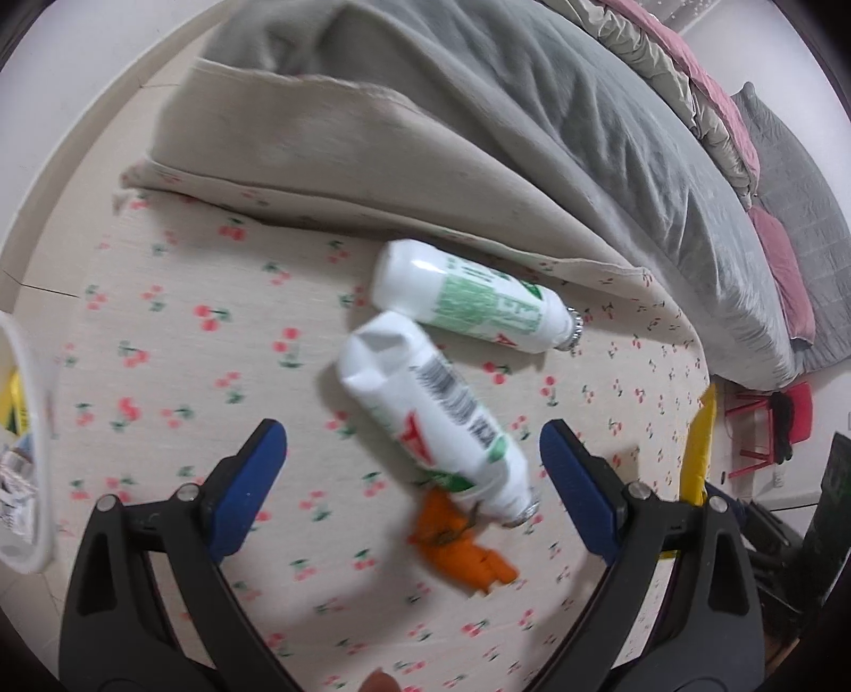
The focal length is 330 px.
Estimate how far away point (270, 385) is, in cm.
13.5
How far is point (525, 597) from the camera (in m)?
0.14
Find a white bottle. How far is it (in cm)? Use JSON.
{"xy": [391, 366], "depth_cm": 12.7}
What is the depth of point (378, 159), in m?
0.11
